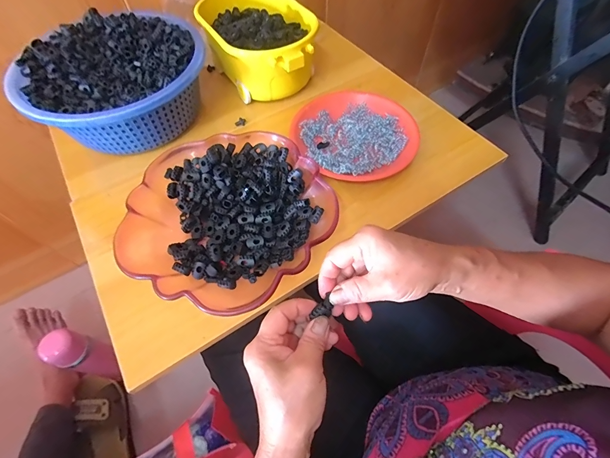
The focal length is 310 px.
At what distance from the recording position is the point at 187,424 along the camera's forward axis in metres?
0.475

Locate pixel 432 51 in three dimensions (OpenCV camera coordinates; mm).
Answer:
(530, -737, 1303)

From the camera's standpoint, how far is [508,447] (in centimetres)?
20.8

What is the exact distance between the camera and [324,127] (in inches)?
20.24

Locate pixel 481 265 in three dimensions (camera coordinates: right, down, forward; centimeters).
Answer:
(15.4, 3.2, 27.3)

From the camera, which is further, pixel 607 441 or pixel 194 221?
pixel 194 221

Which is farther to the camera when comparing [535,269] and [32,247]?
[32,247]

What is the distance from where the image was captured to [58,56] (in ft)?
1.538

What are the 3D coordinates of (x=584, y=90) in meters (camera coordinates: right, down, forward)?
(0.999, -0.494, 1.118)

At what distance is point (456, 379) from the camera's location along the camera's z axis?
33.5cm

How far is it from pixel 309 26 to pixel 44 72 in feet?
1.369

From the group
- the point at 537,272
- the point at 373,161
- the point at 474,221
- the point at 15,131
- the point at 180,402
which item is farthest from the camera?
the point at 474,221

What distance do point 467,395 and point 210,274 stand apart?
0.301m

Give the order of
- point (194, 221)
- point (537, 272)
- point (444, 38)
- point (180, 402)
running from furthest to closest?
1. point (444, 38)
2. point (180, 402)
3. point (194, 221)
4. point (537, 272)

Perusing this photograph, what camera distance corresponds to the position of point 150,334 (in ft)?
1.155

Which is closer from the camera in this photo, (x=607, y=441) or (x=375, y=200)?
(x=607, y=441)

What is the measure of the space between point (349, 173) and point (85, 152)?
0.418 meters

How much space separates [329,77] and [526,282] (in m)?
0.504

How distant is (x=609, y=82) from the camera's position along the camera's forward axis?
3.560ft

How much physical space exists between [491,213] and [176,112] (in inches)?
37.39

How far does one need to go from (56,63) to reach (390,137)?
20.30 inches

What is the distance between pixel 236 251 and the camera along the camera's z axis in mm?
387

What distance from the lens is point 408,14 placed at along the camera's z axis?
1174 mm
